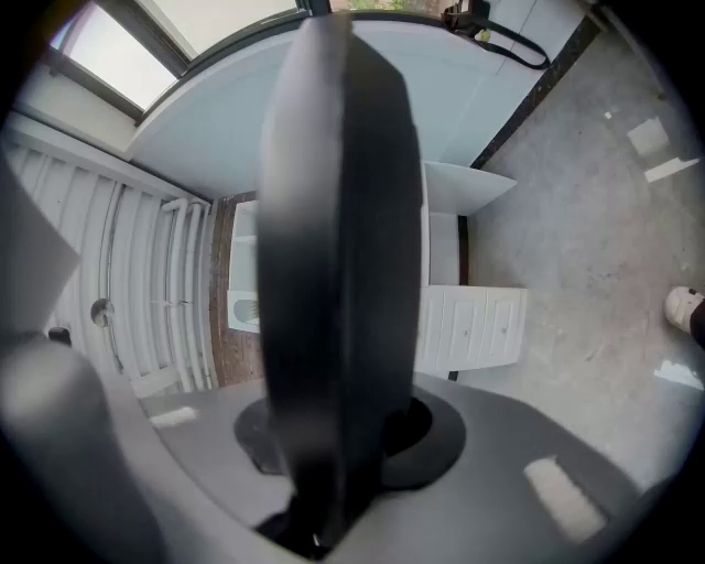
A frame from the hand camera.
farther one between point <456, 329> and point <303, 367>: point <456, 329>
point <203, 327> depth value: 138.7 cm
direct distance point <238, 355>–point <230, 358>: 13.9 cm
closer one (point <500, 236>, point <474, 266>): point <500, 236>
